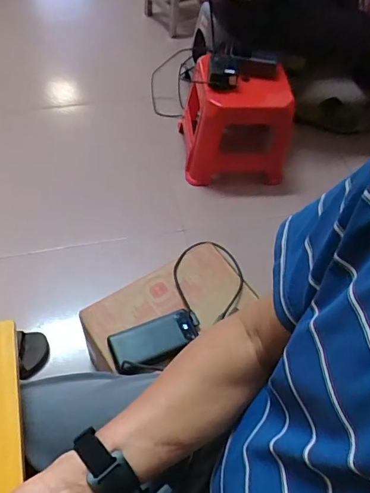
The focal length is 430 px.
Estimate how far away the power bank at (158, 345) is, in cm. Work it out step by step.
Endpoints: (113, 360), (198, 328)
Real size: about 16.6 cm
Size in pixels = sqrt((198 - 113)^2 + (360 - 328)^2) = 91 px
Depth = focal length * real size / size in pixels = 430 * 16.6 / 91 = 78.4 cm
